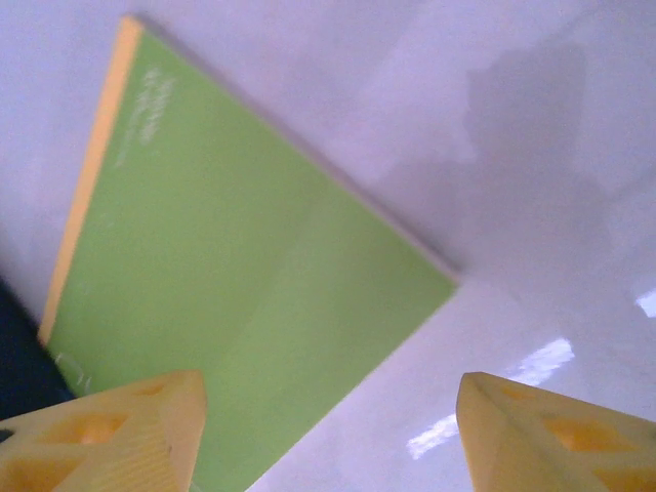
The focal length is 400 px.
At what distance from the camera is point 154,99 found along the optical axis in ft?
0.504

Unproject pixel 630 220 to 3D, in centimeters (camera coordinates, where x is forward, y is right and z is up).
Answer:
(10.5, 8.0, 0.7)

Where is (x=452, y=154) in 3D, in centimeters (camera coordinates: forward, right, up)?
(11.8, 3.7, 2.7)

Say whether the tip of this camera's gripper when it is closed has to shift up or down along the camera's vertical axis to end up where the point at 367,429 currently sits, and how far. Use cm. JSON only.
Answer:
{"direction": "down", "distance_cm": 4.1}

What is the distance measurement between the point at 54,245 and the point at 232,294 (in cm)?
11.1

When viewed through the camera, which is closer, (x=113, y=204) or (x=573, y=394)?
(x=573, y=394)

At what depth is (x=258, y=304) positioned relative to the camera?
6.49 inches

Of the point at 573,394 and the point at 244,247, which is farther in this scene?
the point at 244,247

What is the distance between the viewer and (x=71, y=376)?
0.792 feet

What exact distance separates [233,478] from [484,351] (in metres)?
0.153

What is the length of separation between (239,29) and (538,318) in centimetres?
13.2

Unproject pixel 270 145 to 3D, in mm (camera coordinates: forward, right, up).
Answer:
(140, -19, 35)

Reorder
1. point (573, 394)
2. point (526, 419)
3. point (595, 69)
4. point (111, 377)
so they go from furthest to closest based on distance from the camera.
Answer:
point (111, 377) > point (573, 394) > point (595, 69) > point (526, 419)

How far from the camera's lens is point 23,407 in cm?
22.0

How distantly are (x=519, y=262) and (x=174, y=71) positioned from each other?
5.31 inches

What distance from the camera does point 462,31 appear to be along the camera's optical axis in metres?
0.107

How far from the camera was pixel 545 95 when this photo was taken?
0.342 ft

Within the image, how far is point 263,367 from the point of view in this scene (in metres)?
0.175

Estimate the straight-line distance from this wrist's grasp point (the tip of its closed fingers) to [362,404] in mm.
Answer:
73

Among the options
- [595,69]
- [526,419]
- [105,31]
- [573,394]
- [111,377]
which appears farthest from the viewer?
[111,377]

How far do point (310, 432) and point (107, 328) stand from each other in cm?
12.1

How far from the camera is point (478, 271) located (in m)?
0.125

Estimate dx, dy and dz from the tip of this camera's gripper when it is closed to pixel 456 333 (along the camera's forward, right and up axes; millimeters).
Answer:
(40, 42, 4)

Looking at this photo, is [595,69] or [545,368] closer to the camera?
[595,69]

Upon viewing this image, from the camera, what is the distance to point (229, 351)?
7.10 inches

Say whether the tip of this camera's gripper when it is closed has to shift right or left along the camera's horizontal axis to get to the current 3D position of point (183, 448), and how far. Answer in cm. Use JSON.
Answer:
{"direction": "left", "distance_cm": 3.1}

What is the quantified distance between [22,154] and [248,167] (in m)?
0.131
